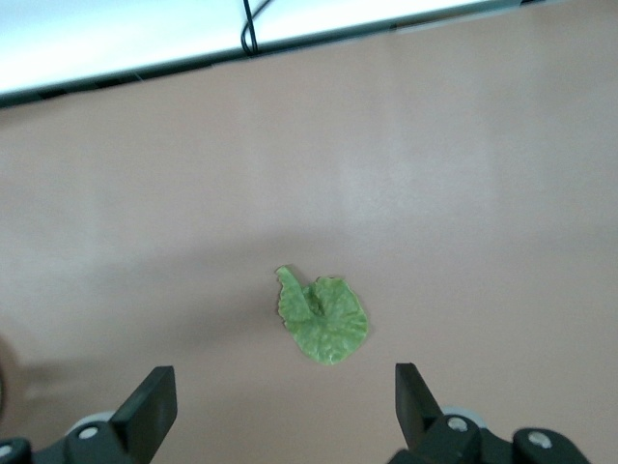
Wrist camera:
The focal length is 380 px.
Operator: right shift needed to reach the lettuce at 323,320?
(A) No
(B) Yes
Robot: (B) Yes
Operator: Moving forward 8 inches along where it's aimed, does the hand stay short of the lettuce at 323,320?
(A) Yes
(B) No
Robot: (A) Yes
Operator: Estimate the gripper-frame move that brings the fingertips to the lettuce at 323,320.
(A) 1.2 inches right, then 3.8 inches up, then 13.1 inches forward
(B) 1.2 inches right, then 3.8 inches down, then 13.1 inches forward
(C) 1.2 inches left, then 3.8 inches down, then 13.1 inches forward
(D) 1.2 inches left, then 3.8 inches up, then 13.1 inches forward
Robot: (B) 1.2 inches right, then 3.8 inches down, then 13.1 inches forward
